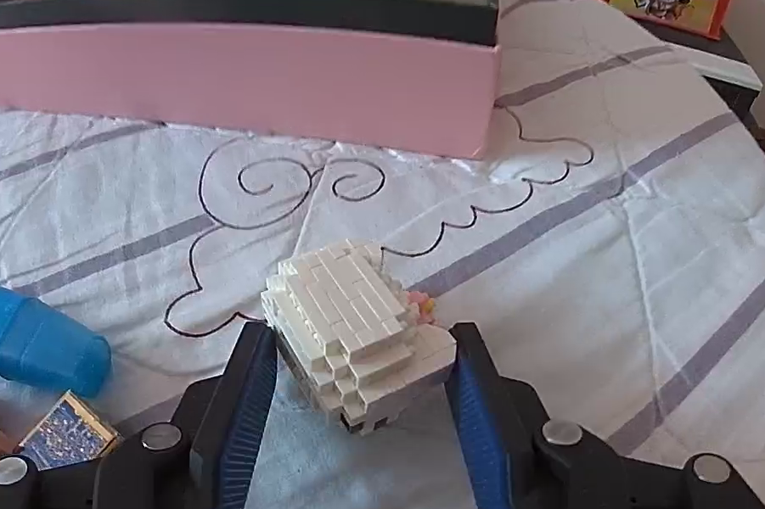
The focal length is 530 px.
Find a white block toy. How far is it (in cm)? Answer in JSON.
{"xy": [363, 351], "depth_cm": 9.8}
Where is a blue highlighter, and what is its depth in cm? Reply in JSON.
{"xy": [14, 336], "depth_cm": 11.9}
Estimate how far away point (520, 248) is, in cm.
15.5
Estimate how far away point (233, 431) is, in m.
0.079
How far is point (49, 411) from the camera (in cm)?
11.8
